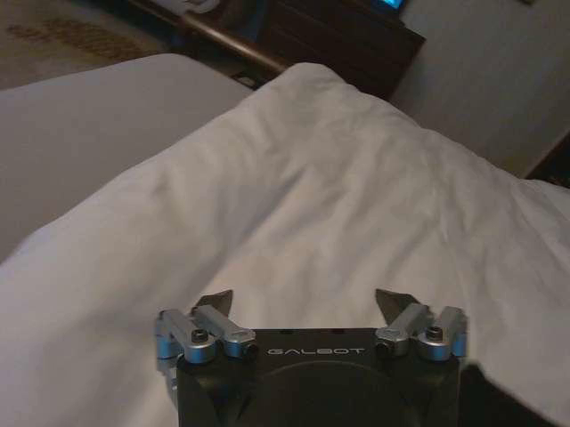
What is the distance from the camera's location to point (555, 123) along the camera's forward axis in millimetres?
2915

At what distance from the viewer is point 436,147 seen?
1.151 m

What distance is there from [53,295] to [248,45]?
1.301 metres

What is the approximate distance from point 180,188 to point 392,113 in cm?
98.0

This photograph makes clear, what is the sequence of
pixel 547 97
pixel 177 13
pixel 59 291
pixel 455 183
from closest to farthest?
1. pixel 59 291
2. pixel 455 183
3. pixel 177 13
4. pixel 547 97

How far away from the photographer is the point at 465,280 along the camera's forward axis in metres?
0.531

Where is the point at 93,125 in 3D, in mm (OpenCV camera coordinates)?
(-410, -196, 746)

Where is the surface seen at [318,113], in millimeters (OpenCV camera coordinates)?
(85, -275, 927)

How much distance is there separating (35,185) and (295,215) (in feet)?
1.390

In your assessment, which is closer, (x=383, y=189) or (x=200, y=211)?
(x=200, y=211)

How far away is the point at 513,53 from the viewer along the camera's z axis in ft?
8.985

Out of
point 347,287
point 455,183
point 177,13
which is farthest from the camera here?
point 177,13

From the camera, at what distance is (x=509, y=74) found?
2809 mm

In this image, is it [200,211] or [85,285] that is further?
[200,211]

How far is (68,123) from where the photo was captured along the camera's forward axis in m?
0.720

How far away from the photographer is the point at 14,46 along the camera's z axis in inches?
68.34

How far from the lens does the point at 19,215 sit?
50.5cm

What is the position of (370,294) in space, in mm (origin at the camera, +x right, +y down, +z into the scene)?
(103, 96, 435)

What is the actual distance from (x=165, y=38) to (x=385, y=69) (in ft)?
5.574

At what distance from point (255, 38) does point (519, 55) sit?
6.839ft

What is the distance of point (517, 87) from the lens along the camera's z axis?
2.846m

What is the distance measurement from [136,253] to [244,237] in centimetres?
15.8

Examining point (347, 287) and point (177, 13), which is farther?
point (177, 13)
